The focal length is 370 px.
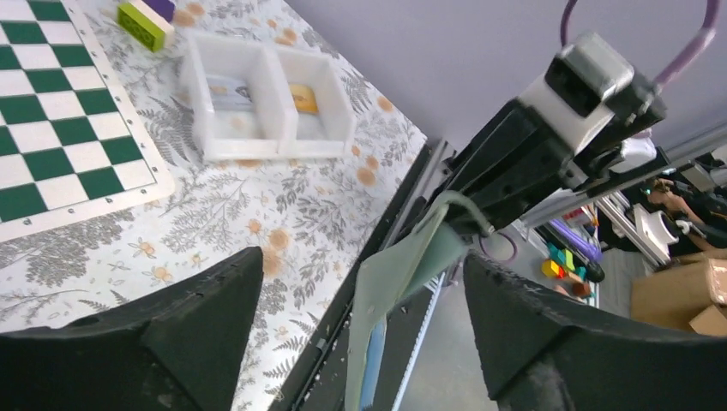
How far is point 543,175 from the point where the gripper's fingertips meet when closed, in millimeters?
165

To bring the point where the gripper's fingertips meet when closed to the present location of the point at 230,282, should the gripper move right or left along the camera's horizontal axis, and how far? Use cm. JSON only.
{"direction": "left", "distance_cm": 3.9}

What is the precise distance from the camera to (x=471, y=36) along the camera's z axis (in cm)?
70.4

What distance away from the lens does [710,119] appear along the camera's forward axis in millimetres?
632

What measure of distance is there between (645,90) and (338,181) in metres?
0.466

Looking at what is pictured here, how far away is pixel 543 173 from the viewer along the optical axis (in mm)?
250

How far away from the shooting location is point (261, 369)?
0.439m

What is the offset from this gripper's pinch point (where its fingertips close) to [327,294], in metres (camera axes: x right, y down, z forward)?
(-0.051, 0.103, 0.382)

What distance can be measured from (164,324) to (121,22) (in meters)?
0.626

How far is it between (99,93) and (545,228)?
0.940 meters

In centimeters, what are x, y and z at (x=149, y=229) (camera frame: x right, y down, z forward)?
(-25.8, 2.4, 43.8)

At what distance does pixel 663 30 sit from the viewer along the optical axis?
0.586 meters

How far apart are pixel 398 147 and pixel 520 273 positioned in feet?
1.270

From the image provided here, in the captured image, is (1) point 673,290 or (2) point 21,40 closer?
(2) point 21,40

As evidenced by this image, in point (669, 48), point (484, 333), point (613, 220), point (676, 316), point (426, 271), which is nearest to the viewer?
point (484, 333)

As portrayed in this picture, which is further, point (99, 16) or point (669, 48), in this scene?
point (669, 48)

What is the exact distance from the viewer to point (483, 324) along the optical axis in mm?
122

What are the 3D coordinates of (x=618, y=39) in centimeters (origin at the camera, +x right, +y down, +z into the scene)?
(43.0, -28.8, 61.8)

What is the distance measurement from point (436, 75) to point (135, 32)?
1.802ft

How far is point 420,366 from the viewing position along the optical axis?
56.2 centimetres

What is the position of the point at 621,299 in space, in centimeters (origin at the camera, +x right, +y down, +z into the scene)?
(201.0, 70.4, 285.5)

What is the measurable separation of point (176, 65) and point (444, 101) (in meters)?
0.529

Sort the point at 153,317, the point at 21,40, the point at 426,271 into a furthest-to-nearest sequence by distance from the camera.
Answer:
the point at 21,40 > the point at 426,271 > the point at 153,317

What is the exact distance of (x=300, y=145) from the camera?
565mm

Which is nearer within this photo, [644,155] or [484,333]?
[484,333]

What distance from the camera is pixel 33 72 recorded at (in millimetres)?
441

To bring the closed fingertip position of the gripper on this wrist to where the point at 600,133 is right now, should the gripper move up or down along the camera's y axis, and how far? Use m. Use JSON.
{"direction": "up", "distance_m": 0.080}
